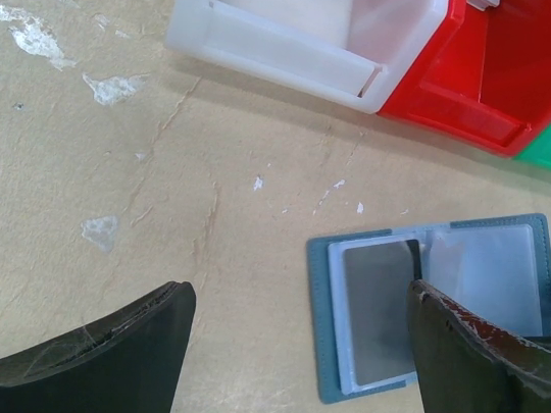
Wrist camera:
How far is the spot at (21, 110) from where the picture was taken?
(1) 117.0 centimetres (2) 20.9 centimetres (3) 65.9 centimetres (4) 37.1 centimetres
2
Determine whether the spot at (128, 236) is located at a distance greater than 39 centimetres from the camera.
(1) Yes (2) No
2
Compare the depth of the spot at (124, 98) and the spot at (499, 92). Which is farther?
(1) the spot at (124, 98) (2) the spot at (499, 92)
2
Tell me: the spot at (426, 341) or the spot at (420, 10), which is nearer the camera?
(1) the spot at (426, 341) (2) the spot at (420, 10)
1
